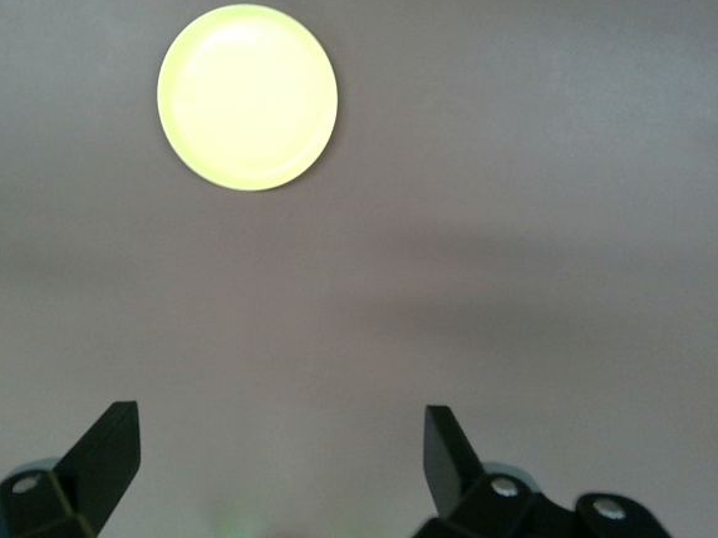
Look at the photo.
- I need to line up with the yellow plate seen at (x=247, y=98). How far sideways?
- 2.4 in left
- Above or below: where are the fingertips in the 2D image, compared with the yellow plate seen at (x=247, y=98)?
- below
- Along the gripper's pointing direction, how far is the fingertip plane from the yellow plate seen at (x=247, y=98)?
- 14.6 in
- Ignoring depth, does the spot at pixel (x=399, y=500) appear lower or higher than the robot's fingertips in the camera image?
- lower
